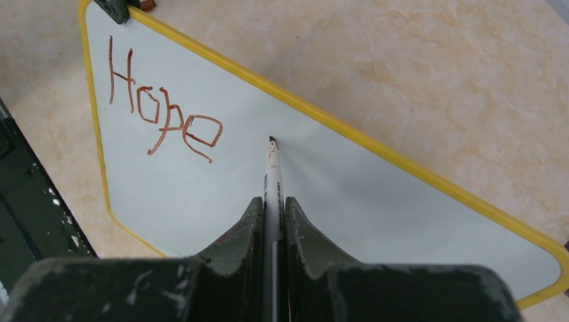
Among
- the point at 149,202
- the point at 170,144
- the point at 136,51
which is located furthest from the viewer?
the point at 149,202

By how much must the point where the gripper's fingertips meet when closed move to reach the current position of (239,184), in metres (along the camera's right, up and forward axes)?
(-0.032, 0.004, 0.081)

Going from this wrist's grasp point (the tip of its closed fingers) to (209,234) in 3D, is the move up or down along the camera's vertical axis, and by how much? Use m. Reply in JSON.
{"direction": "down", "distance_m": 0.053}

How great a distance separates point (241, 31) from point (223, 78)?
0.271 meters

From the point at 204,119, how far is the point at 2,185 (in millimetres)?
391

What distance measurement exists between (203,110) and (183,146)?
0.153 ft

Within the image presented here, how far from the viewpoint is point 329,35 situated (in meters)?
0.406

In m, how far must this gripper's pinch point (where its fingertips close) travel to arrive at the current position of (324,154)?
0.046

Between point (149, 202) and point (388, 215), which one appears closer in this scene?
point (388, 215)

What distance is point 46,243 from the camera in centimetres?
38.8

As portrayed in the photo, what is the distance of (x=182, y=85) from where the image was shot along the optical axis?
19.7 centimetres

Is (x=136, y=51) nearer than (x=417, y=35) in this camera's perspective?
Yes

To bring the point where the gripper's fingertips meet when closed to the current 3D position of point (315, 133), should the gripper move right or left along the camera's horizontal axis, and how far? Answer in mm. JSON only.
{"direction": "right", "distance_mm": 22}

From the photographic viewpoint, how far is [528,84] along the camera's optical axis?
387mm

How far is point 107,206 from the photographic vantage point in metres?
0.376

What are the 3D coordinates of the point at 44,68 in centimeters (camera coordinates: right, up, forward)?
(-35.2, 13.8, 41.9)

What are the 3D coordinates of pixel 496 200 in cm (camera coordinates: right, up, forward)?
(27.5, -4.9, 37.2)

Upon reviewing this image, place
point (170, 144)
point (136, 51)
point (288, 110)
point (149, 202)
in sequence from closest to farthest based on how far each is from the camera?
point (288, 110), point (136, 51), point (170, 144), point (149, 202)

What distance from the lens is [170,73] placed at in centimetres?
19.7

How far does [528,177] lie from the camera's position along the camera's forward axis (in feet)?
1.226

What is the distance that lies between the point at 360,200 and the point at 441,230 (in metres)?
0.048

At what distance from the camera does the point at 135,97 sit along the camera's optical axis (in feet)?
0.744

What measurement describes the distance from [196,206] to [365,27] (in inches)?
12.99

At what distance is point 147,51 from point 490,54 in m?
0.432

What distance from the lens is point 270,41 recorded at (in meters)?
0.409

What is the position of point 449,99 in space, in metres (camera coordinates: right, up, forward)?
(0.222, 0.086, 0.389)

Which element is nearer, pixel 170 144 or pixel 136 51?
pixel 136 51
